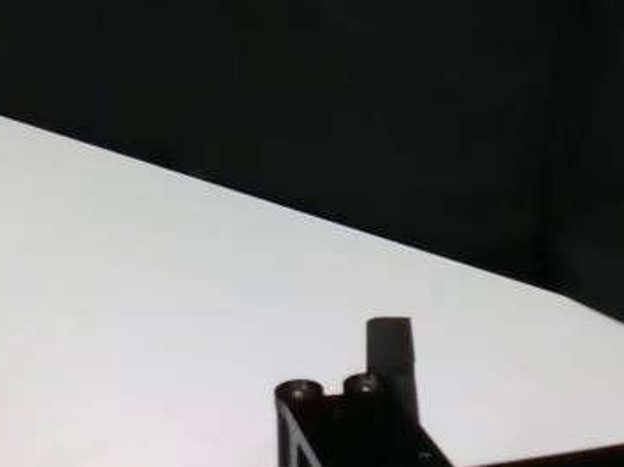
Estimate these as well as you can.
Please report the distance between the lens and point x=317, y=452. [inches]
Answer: 5.4 in
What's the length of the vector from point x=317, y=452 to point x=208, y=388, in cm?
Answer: 26.3 cm
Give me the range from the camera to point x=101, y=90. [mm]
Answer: 573 mm
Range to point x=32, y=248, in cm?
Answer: 48.7 cm
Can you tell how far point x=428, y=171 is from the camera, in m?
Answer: 0.508 m
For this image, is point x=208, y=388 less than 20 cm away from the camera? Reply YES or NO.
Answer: NO
